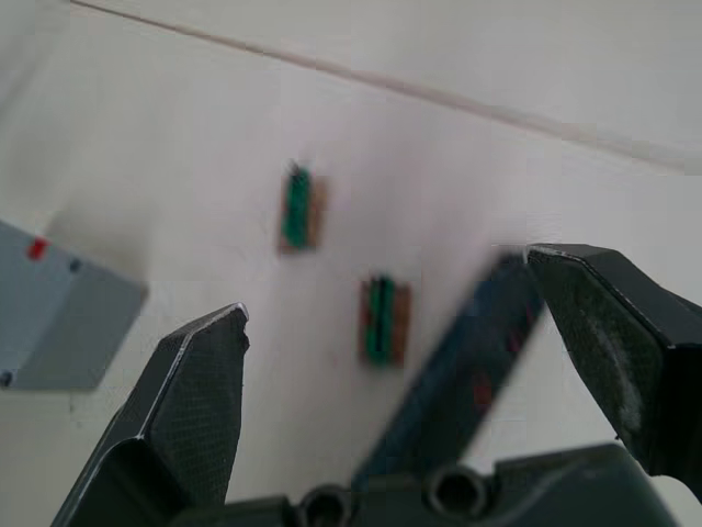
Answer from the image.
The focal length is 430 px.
### Give me the range from the camera to the point at <78, 383>.
A) 35.2 cm
B) 22.2 cm
B) 22.2 cm

### Depth to the point at <196, 282>, please.
A) 34.3 cm
B) 23.9 cm
C) 16.7 cm
B) 23.9 cm

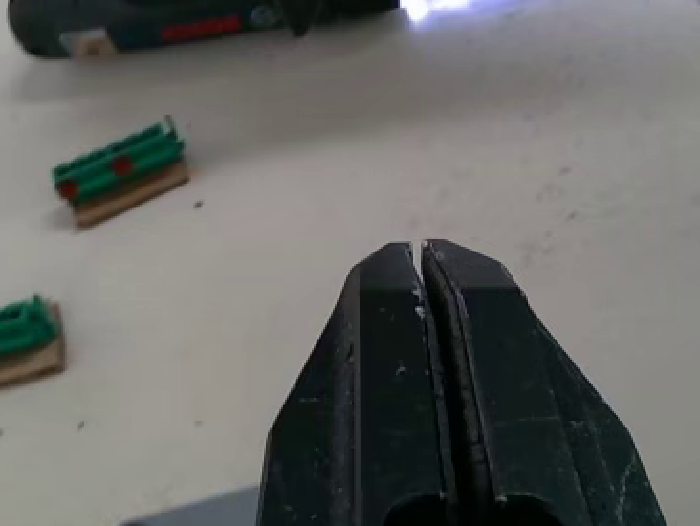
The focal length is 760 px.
### Give me the range from the camera to the point at <29, 454>.
A) 32.0 cm
B) 10.5 cm
C) 22.1 cm
D) 15.2 cm
C) 22.1 cm

### Depth to the point at <482, 460>, please.
A) 27.1 cm
B) 13.0 cm
C) 6.3 cm
D) 3.0 cm
C) 6.3 cm

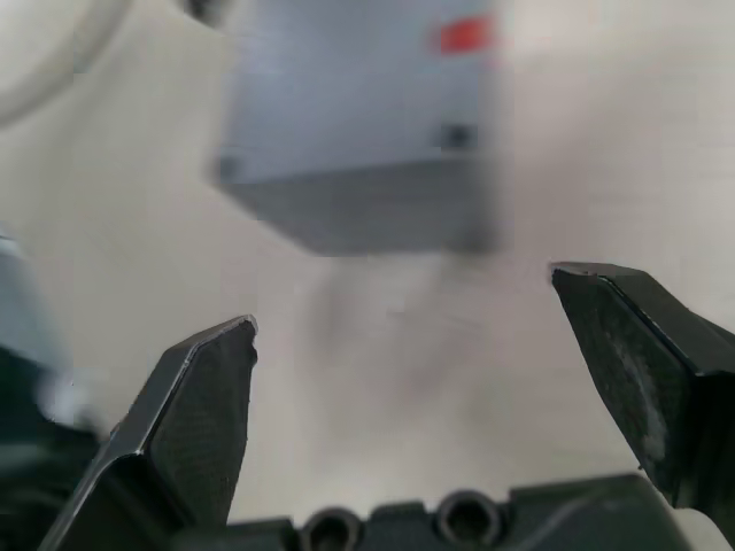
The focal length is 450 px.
### Give me the range from the camera to the point at <217, 374>.
A) 2.4 cm
B) 15.8 cm
C) 8.4 cm
D) 4.4 cm
C) 8.4 cm

### Depth to the point at <346, 101>, please.
A) 10.5 cm
B) 7.2 cm
A) 10.5 cm

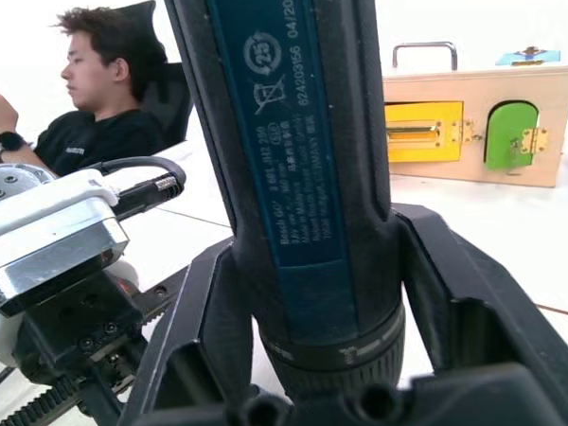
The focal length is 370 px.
### Give me the range from the camera to the point at <54, 271>.
A) 10.0 cm
B) 5.6 cm
C) 1.8 cm
D) 3.1 cm
A) 10.0 cm

### Depth to the point at <84, 192>, please.
A) 21.9 cm
B) 10.9 cm
B) 10.9 cm

